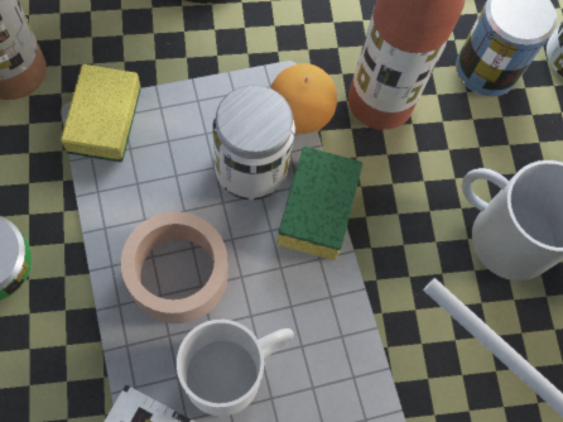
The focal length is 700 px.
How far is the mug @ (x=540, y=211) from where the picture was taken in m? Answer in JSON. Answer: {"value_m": 0.756}
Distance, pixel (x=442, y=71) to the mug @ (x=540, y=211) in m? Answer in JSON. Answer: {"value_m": 0.198}
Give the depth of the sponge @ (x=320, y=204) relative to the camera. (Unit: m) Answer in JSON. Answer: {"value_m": 0.705}
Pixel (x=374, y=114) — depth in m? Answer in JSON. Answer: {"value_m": 0.762}
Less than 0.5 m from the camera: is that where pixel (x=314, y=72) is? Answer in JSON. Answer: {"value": false}
